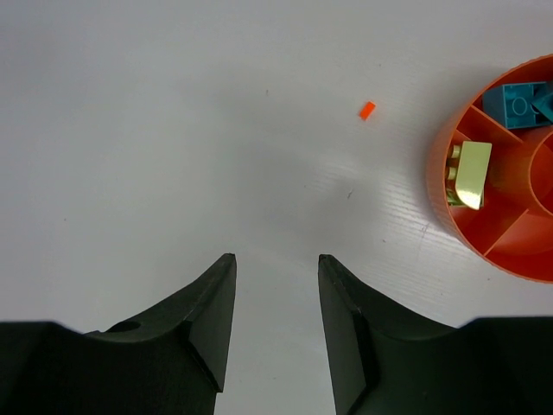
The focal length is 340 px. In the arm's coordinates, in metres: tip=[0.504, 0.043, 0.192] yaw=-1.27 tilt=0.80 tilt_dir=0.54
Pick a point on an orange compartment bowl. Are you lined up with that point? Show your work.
Orange compartment bowl: at (521, 235)
Spot straight below the gripper: (325, 216)
Offset right in the picture: about 0.170 m
Offset up in the picture: about -0.010 m
Picture right, in the arm's axes = (cos(yaw), sin(yaw)) = (cos(-1.27), sin(-1.27)) = (0.296, -0.955)
Picture up, in the arm's axes = (-sin(yaw), cos(yaw)) = (0.955, 0.296)
Move = offset right * picture right + offset up * picture up = 0.170 * (0.296, -0.955) + (-0.010) * (0.955, 0.296) = (0.041, -0.165) m
Goal = tip + move = (0.504, 0.043) + (0.041, -0.165) = (0.545, -0.122) m
Length of the move = sqrt(0.041^2 + (-0.165)^2) = 0.170 m
Lined up (within 0.02 m)? 0.170 >= 0.02, so no
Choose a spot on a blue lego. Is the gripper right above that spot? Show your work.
Blue lego: at (507, 103)
Spot straight below the gripper: (325, 216)
Offset right in the picture: about 0.139 m
Offset up in the picture: about 0.092 m
Picture right, in the arm's axes = (cos(yaw), sin(yaw)) = (cos(-1.27), sin(-1.27)) = (0.296, -0.955)
Picture up, in the arm's axes = (-sin(yaw), cos(yaw)) = (0.955, 0.296)
Move = offset right * picture right + offset up * picture up = 0.139 * (0.296, -0.955) + 0.092 * (0.955, 0.296) = (0.129, -0.106) m
Goal = tip + move = (0.504, 0.043) + (0.129, -0.106) = (0.633, -0.063) m
Length of the move = sqrt(0.129^2 + (-0.106)^2) = 0.167 m
Lined up (within 0.02 m)? 0.167 >= 0.02, so no
